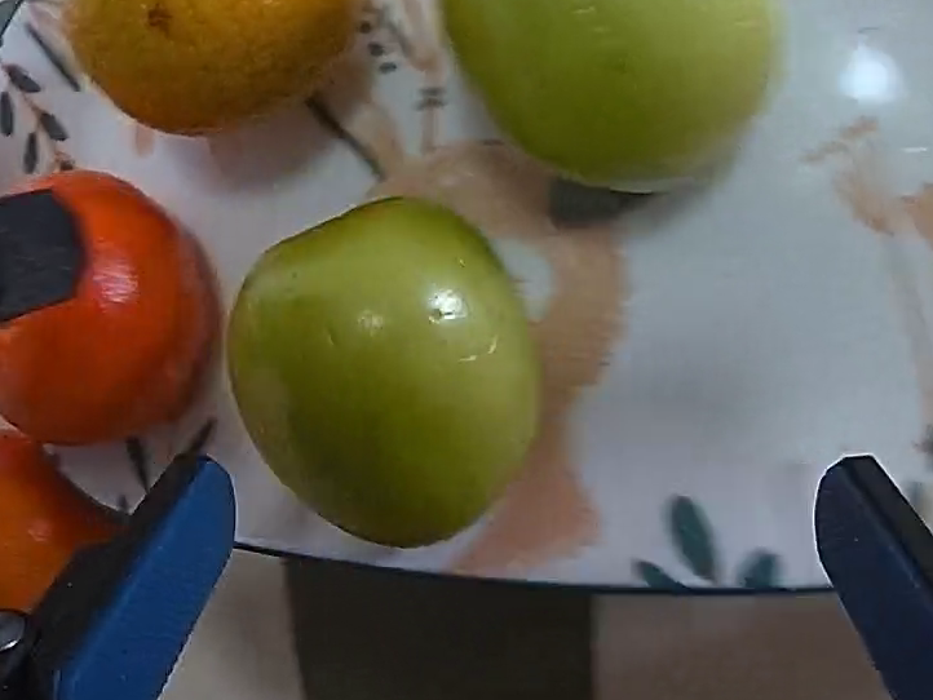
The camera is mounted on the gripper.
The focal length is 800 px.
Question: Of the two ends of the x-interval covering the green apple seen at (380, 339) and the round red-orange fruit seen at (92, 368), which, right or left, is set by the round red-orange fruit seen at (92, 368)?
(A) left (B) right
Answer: A

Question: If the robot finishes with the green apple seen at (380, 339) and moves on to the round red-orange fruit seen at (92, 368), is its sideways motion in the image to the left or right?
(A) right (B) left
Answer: B

